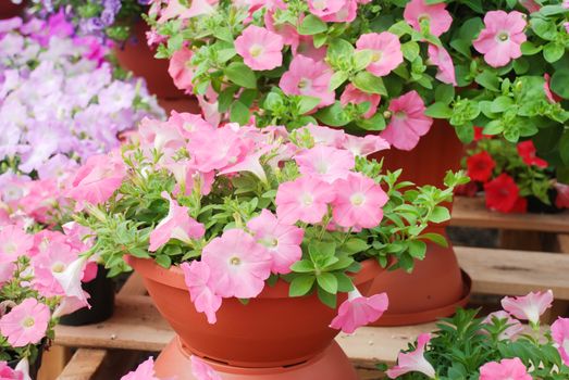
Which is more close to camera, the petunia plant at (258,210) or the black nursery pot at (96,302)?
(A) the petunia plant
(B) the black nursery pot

A

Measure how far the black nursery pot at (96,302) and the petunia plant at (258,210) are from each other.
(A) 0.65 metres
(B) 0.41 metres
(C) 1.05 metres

B

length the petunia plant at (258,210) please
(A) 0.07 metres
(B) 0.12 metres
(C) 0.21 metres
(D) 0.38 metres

D

